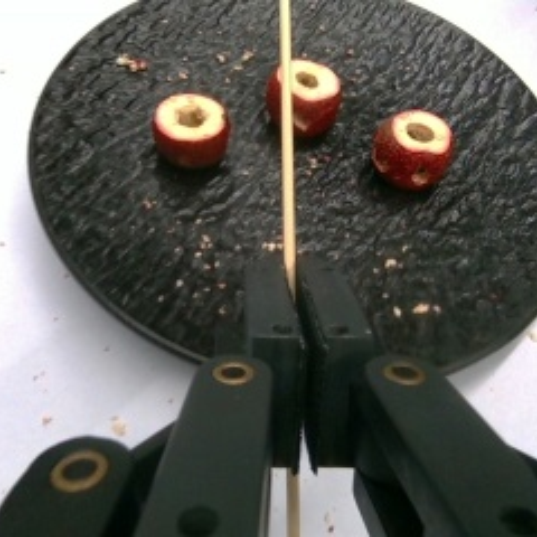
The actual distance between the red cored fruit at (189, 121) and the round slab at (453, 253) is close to 11.1 cm.
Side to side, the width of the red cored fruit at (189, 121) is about 2.8 cm.
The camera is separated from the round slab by 17.6 cm.
